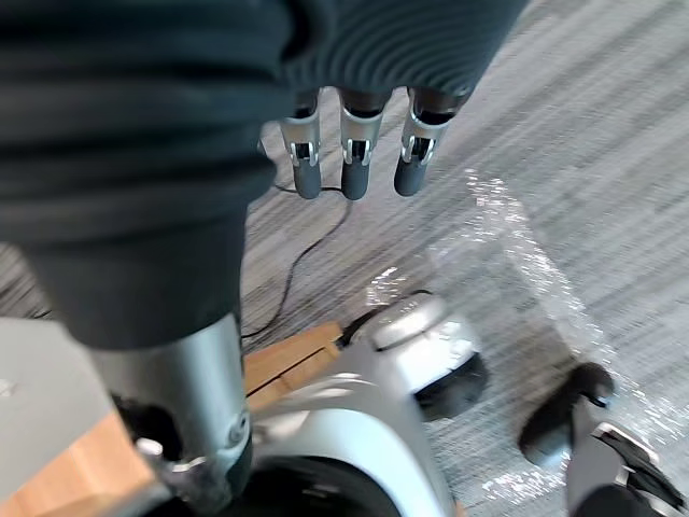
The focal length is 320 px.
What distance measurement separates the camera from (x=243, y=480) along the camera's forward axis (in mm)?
93

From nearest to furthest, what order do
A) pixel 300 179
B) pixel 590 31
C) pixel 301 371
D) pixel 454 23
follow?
pixel 454 23 < pixel 300 179 < pixel 301 371 < pixel 590 31

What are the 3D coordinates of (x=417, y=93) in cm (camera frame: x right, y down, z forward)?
(2.7, -6.0, 10.9)

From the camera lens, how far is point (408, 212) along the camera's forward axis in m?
0.708

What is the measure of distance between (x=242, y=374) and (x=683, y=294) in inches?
32.26

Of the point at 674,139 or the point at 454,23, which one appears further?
the point at 674,139

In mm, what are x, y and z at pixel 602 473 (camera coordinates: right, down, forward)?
(289, 219, 347)

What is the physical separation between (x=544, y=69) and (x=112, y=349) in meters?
0.852

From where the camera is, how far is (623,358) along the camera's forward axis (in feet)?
1.969

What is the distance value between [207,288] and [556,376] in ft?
2.446

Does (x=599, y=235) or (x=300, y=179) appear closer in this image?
(x=300, y=179)

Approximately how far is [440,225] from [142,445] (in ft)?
2.252

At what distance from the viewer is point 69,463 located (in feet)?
0.909

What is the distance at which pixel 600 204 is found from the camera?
2.018ft

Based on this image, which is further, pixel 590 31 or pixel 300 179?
pixel 590 31

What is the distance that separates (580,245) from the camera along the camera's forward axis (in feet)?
2.042

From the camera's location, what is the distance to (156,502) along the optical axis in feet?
0.322

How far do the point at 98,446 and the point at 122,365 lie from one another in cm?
29.4

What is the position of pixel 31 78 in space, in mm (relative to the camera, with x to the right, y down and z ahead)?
(-38, -24, 40)

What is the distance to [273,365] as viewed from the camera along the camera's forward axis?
1.478 ft

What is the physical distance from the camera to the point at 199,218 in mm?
57

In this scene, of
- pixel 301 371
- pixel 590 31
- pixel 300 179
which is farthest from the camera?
pixel 590 31

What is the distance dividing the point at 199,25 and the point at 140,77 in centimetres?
1.1
